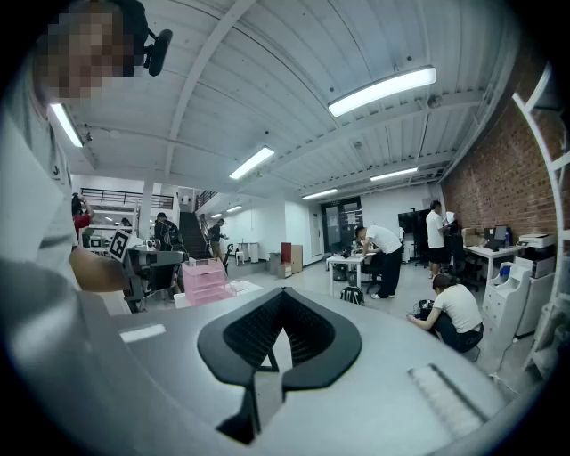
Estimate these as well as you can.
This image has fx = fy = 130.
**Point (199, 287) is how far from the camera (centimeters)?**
75.6

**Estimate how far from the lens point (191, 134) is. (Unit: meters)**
1.699

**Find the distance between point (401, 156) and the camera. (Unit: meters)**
2.513

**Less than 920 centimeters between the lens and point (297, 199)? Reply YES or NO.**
YES

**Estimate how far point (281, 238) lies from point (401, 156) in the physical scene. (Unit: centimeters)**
412.0

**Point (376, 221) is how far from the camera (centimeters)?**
454.9

